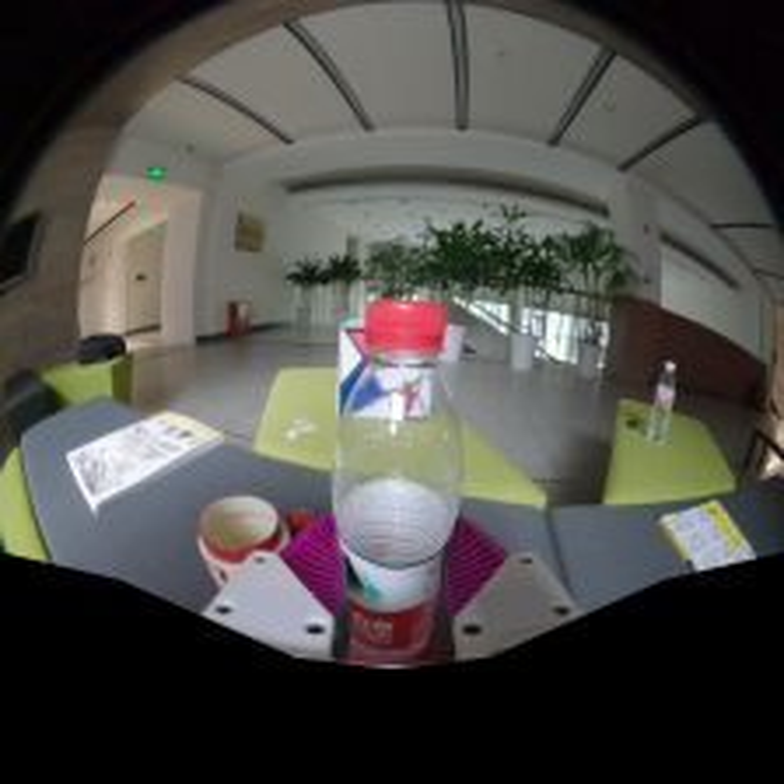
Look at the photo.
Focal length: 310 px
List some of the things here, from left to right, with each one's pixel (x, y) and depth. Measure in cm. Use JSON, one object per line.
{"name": "red and white cup", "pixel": [229, 530], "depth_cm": 23.3}
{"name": "red bin", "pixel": [239, 309], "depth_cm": 448.4}
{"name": "green stool", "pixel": [299, 421], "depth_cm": 67.6}
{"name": "red ball", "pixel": [299, 516], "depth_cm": 28.8}
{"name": "green potted plant", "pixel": [309, 274], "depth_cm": 583.3}
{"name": "green potted plant", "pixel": [341, 271], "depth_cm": 568.9}
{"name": "green potted plant", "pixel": [456, 260], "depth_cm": 308.1}
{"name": "green potted plant", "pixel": [530, 271], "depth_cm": 307.1}
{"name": "green potted plant", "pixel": [600, 267], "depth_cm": 279.5}

